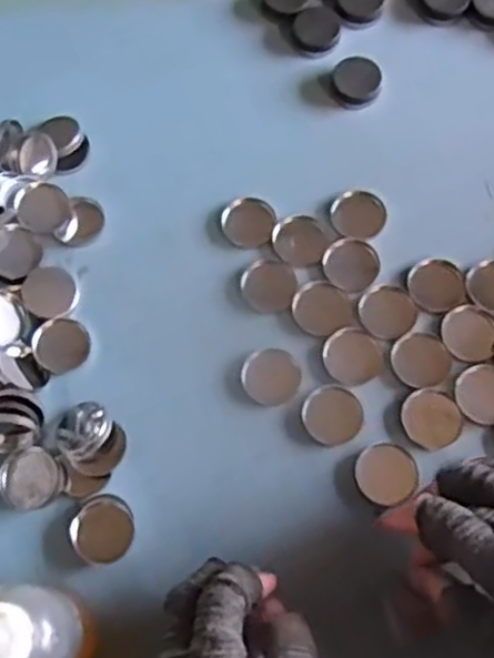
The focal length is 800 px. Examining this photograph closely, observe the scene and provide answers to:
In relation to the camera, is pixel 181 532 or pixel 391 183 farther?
pixel 391 183

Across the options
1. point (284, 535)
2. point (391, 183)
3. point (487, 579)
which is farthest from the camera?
point (391, 183)

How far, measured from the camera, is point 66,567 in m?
0.44

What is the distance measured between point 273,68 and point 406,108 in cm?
9.6

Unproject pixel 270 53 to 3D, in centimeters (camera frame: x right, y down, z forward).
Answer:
(1.6, -19.4, 55.5)

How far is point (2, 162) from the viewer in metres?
0.51

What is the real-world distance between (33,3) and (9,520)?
368 mm

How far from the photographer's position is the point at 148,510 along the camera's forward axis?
45.8cm

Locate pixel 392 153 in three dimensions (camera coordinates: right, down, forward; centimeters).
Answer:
(9.5, -11.6, 52.5)

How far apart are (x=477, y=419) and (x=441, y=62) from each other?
9.80 inches

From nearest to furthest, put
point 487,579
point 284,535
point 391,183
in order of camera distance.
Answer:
point 487,579 < point 284,535 < point 391,183

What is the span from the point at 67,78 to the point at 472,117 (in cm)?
28.2

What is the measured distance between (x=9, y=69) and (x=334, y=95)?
23.1 cm

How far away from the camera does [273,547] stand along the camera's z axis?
45.5 cm

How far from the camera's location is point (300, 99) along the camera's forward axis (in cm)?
54.2

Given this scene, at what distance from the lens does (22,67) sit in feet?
1.82

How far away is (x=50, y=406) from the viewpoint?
467 mm

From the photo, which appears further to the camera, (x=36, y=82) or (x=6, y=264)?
(x=36, y=82)

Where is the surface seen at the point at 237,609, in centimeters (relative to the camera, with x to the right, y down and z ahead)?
(-0.5, 13.2, 38.1)

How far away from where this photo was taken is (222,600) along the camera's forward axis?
37.9 cm

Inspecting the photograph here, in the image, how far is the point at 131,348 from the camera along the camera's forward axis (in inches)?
19.04

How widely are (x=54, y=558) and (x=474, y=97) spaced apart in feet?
1.30
